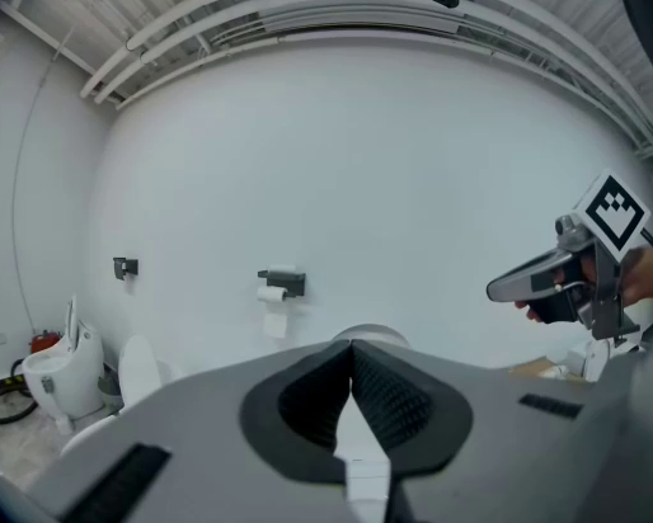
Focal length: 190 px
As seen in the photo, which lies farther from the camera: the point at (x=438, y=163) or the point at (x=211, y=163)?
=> point at (x=211, y=163)
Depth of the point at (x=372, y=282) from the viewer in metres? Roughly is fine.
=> 0.75
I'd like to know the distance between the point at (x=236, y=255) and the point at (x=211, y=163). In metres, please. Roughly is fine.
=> 0.53
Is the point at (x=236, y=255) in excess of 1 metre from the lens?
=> nope
